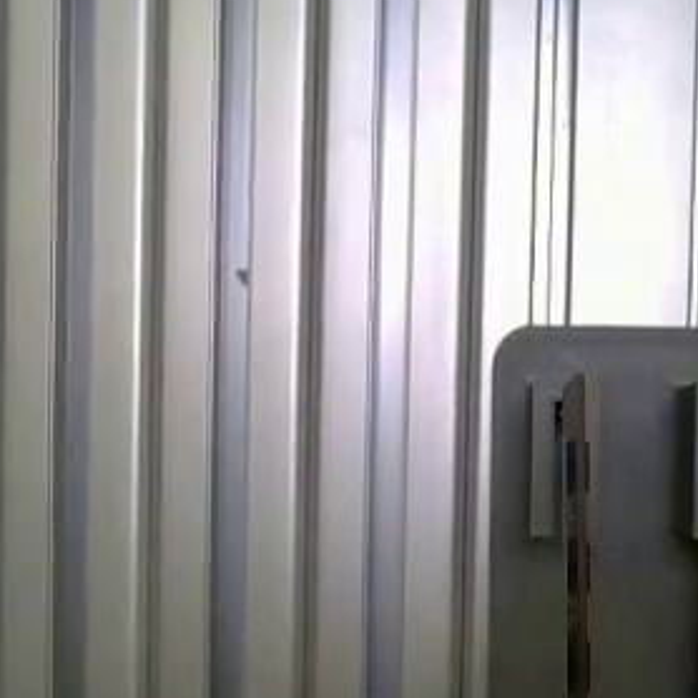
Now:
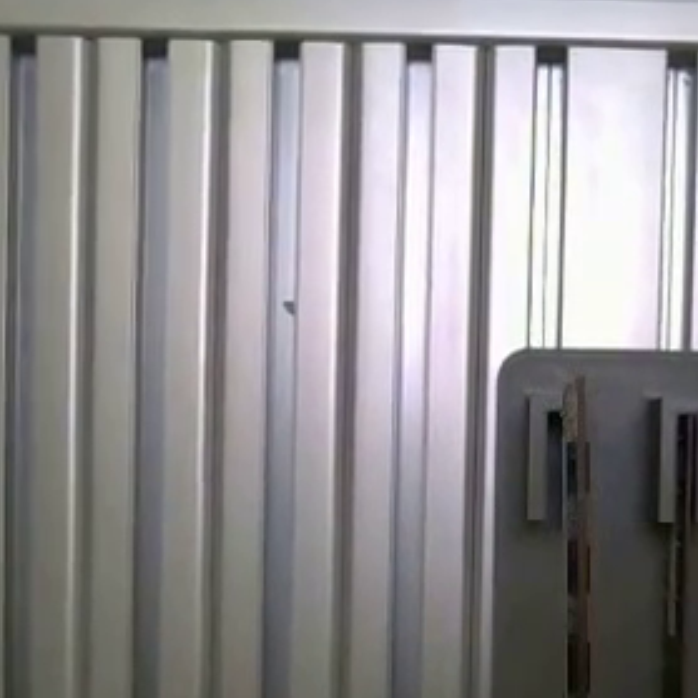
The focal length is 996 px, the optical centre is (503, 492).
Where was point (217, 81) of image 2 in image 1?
[153, 2]
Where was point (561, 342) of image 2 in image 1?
[570, 318]
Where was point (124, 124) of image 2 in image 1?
[41, 53]
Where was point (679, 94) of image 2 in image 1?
out of view
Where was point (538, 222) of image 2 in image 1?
[543, 172]
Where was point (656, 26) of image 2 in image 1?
out of view
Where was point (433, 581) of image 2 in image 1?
[415, 607]
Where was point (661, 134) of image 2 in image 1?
[692, 66]
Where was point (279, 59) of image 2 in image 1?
out of view
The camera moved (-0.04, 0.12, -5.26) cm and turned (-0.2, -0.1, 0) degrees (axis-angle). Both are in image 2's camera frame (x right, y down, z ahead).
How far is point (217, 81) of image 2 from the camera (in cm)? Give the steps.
Same point in image 1: (153, 2)
Lens distortion: small
Without the rotation = (153, 2) rotated by (0.2, 0.1, 0) degrees = (154, -2)
Parallax in y = -2 - 81 = -83 px
Pixels from centre = -2 - 492 = -494 px
Depth = (focal length * move down - pixels from centre * move ahead) / parallax = (996 * 0.12 - (-494) * (-5.26)) / (-83) = (119.52 - 2598.44) / (-83) = -2478.92 / (-83) = 29.9 cm
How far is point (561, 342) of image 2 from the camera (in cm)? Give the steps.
Same point in image 1: (570, 318)
Lens distortion: small
Without the rotation = (570, 318) rotated by (0.2, 0.1, 0) degrees = (572, 314)
Parallax in y = 314 - 342 = -28 px
Pixels from centre = 314 - 492 = -178 px
Depth = (focal length * move down - pixels from centre * move ahead) / parallax = (996 * 0.12 - (-178) * (-5.26)) / (-28) = (119.52 - 936.28) / (-28) = -816.76 / (-28) = 29.2 cm
